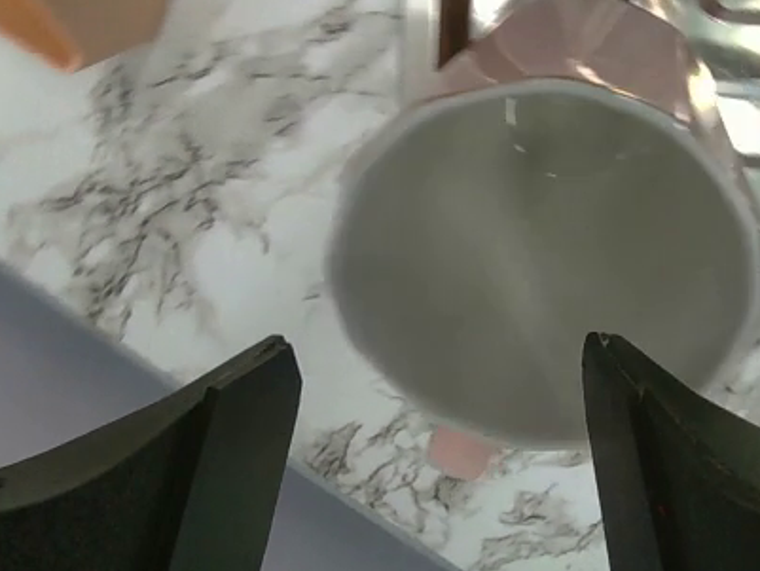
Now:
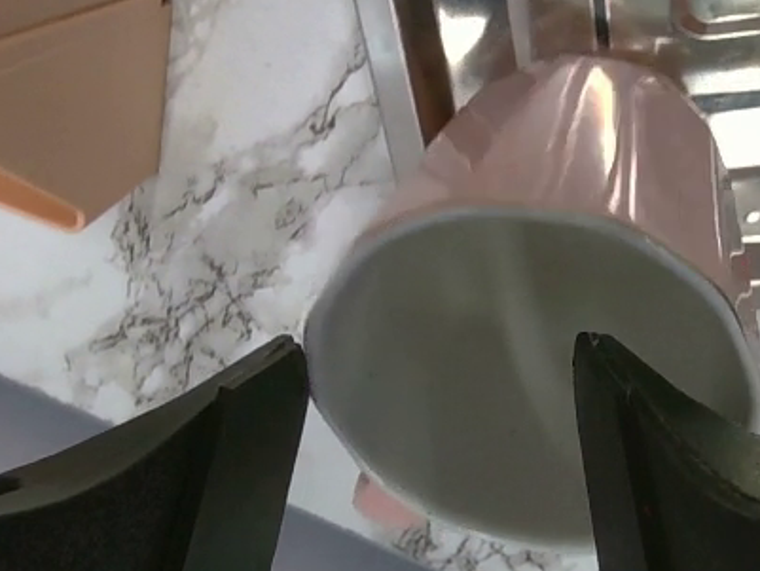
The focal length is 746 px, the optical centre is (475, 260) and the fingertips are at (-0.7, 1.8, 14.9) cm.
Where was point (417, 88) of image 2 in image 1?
[443, 6]
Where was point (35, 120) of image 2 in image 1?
out of view
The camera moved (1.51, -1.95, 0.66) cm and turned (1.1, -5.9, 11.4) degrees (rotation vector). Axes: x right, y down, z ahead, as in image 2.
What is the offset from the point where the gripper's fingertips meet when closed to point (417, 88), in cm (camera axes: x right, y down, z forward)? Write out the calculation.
Match in image 1: (443, 6)
Lens distortion: small
Without the rotation = (443, 6) rotated by (-1.1, 5.9, -11.4) degrees = (472, 26)
Parallax in y = 26 - 88 = -62 px
Pixels from centre = 26 - 260 = -234 px
Depth = (focal length * move down - pixels from centre * move ahead) / parallax = (746 * (-1.95) - (-234) * 0.66) / (-62) = (-1454.7 - (-154.44)) / (-62) = -1300.26 / (-62) = 21.0 cm
Right of the camera = (x - centre x) * depth / focal length = (417 - 475) * 21.0 / 746 = -1.6 cm
Down from the camera = (y - centre y) * depth / focal length = (88 - 260) * 21.0 / 746 = -4.8 cm
Offset = (right, down, depth) - fingertips = (-1.6, -4.8, 21.0) - (-0.7, 1.8, 14.9) = (-0.9, -6.6, 6.1) cm
Between the fingers? no
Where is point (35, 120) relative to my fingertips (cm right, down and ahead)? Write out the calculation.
Match in image 1: out of view, so can't triangulate
Estimated depth: about 17.9 cm
Right of the camera = (x - centre x) * depth / focal length = (35 - 475) * 17.9 / 746 = -10.6 cm
Down from the camera = (y - centre y) * depth / focal length = (120 - 260) * 17.9 / 746 = -3.4 cm
Offset = (right, down, depth) - fingertips = (-10.6, -3.4, 17.9) - (-0.7, 1.8, 14.9) = (-9.9, -5.2, 3.0) cm
Between the fingers? no
